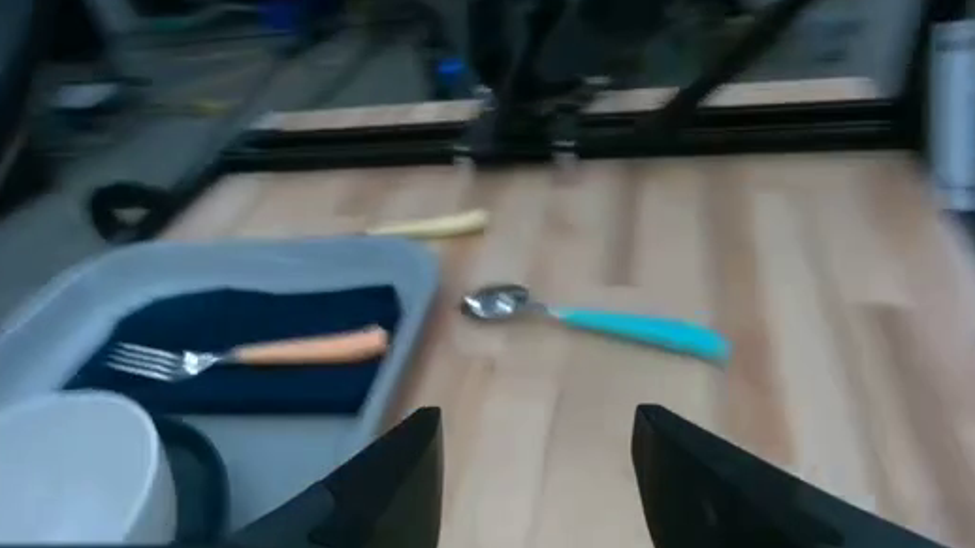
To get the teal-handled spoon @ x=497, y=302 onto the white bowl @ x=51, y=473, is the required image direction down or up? Down.
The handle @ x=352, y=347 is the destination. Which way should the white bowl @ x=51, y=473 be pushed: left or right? Right.
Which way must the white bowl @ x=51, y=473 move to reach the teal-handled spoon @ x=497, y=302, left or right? Right.
